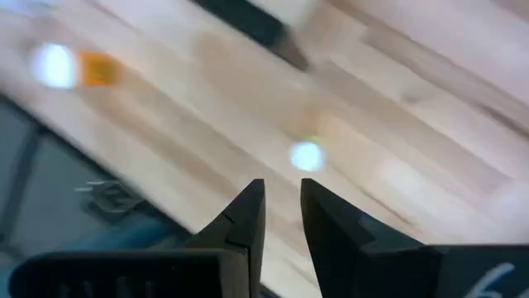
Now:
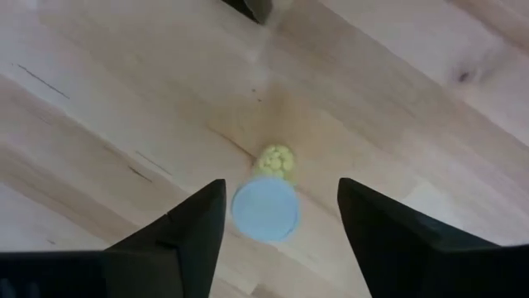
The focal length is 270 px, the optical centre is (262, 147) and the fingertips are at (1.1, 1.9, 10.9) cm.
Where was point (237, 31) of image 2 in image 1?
[291, 74]
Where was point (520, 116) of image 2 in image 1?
[444, 122]
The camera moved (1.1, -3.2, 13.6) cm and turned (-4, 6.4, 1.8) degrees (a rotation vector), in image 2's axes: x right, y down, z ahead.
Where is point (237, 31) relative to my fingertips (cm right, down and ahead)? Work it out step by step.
Same point in image 1: (291, 74)
Lens distortion: small, but there's too little parallax to triangulate reliably
Depth ≈ 14.3 cm
Right of the camera = (x − centre x) × depth / focal length = (237 − 262) × 14.3 / 270 = -1.3 cm
Down from the camera = (y − centre y) × depth / focal length = (31 − 147) × 14.3 / 270 = -6.1 cm
Offset = (right, down, depth) − fingertips = (-1.3, -6.1, 14.3) − (1.1, 1.9, 10.9) = (-2.4, -8.0, 3.4) cm
If I closed now, would that point be between the fingertips? no
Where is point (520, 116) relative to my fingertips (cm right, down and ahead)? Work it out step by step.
Same point in image 1: (444, 122)
Lens distortion: small
Without the rotation = (444, 122) rotated by (4, -6.4, -1.8) degrees = (403, 100)
Shift in x = 403 − 520 = -117 px
Pixels from centre = 403 − 262 = 141 px
Depth = (focal length × move right − pixels from centre × move ahead) / shift = (270 × 1.1 − 141 × 13.6) / (-117) = (297 − 1917.6) / (-117) = -1620.6 / (-117) = 13.9 cm
Right of the camera = (x − centre x) × depth / focal length = (520 − 262) × 13.9 / 270 = 13.3 cm
Down from the camera = (y − centre y) × depth / focal length = (116 − 147) × 13.9 / 270 = -1.6 cm
Offset = (right, down, depth) − fingertips = (13.3, -1.6, 13.9) − (1.1, 1.9, 10.9) = (12.2, -3.5, 3.0) cm
If I closed now, would that point be between the fingertips? no
